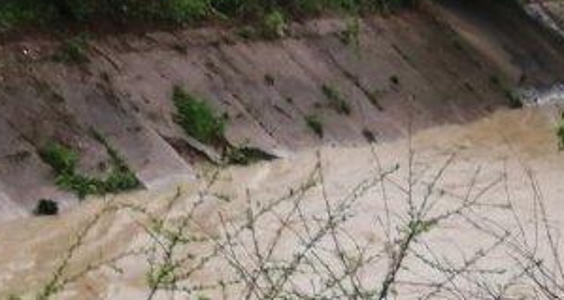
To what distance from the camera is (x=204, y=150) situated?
18034 mm

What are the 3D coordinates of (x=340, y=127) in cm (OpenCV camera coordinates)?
(81, -31, 2116)

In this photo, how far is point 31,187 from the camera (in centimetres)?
1503

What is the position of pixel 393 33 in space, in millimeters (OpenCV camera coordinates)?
(1933, -2031, 26426)

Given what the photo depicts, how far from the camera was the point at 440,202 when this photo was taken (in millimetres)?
17099

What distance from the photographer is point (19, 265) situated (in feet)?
42.9

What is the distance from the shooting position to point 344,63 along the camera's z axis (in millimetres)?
23448

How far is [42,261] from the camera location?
43.3 ft

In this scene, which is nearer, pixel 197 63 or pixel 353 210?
pixel 353 210

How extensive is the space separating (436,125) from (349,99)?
195 cm

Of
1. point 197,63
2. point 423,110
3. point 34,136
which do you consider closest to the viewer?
point 34,136

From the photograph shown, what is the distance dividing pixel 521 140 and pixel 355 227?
872 cm

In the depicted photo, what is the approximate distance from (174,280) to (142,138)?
11030 mm

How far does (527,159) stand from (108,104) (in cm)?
707

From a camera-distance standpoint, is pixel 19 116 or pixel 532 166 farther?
pixel 532 166

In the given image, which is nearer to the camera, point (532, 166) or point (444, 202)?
point (444, 202)

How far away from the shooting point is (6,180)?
1484 cm

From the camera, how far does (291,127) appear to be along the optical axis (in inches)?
793

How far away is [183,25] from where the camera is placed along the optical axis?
2053 centimetres

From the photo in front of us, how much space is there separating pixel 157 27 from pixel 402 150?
3988mm

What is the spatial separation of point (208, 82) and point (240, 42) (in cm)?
189

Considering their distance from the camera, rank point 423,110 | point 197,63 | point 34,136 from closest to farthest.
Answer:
point 34,136 → point 197,63 → point 423,110

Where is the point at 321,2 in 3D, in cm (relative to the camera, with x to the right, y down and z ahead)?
(64, -238, 2461)
